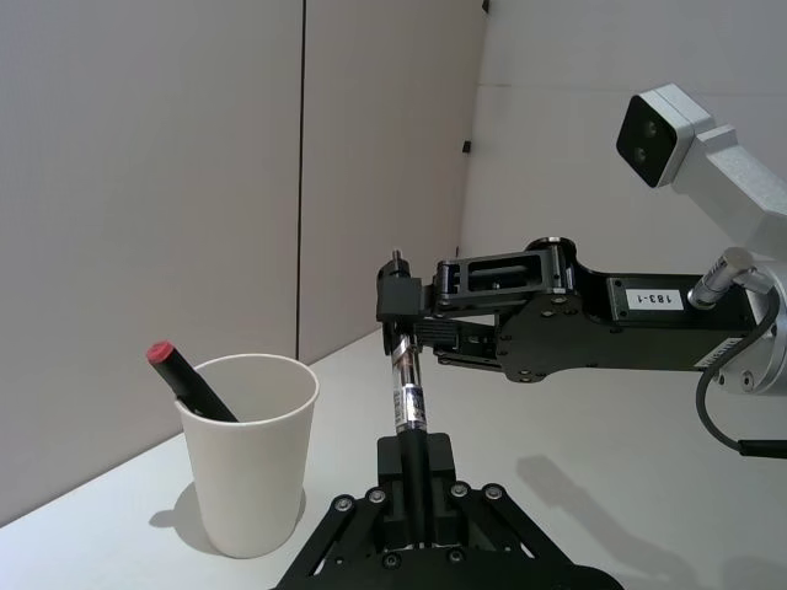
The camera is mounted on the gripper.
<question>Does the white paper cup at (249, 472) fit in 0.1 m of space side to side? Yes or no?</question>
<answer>yes</answer>
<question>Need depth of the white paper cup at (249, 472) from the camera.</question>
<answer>0.284 m</answer>
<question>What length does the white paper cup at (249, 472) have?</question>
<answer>0.131 m</answer>
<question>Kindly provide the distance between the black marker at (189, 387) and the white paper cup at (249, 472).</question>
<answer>0.061 m</answer>
